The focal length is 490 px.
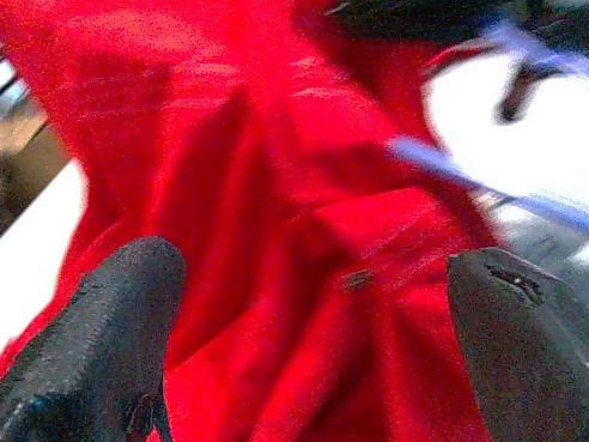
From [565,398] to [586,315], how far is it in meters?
0.014

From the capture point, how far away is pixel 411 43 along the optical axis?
0.620 ft

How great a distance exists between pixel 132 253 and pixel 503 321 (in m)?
0.064

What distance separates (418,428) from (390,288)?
0.056m

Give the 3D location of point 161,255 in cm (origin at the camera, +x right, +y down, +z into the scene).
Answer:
(-2.5, 0.7, 9.1)

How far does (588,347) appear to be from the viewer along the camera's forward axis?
65 mm

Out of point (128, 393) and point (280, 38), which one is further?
point (280, 38)

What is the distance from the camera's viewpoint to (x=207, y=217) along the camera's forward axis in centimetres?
19.9

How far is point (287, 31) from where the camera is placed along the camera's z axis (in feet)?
0.570

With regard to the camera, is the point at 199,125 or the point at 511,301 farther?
the point at 199,125

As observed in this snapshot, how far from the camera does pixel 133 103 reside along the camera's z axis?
0.201m

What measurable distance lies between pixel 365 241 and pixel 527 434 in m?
0.085

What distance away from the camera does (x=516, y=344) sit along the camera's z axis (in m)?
0.075

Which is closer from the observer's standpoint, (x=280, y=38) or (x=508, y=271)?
(x=508, y=271)

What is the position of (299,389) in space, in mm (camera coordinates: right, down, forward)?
(2, 69, 198)

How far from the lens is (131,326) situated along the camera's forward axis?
0.235 ft

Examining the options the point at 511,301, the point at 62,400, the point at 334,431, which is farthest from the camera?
the point at 334,431

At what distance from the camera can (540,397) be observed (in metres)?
0.069

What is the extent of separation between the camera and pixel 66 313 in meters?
0.068

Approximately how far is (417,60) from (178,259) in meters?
0.132

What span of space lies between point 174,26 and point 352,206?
10.7 cm

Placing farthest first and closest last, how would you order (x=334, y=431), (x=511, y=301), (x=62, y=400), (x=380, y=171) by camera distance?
(x=334, y=431) → (x=380, y=171) → (x=511, y=301) → (x=62, y=400)

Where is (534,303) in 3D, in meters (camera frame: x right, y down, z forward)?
(0.036, 0.012, 0.074)
